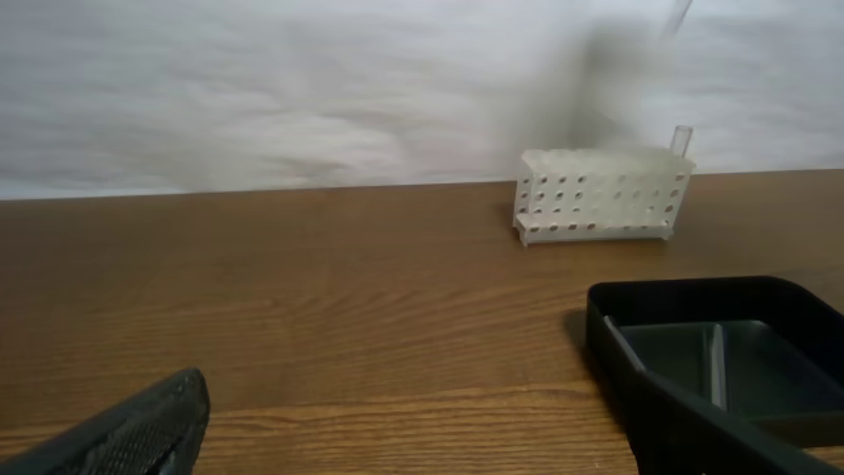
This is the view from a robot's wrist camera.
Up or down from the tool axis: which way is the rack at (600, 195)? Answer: Down
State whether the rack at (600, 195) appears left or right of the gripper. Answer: Right
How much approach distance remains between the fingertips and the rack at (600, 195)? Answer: 0.384 meters
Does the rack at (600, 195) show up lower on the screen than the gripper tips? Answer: No
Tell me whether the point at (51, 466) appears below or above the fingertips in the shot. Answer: Below
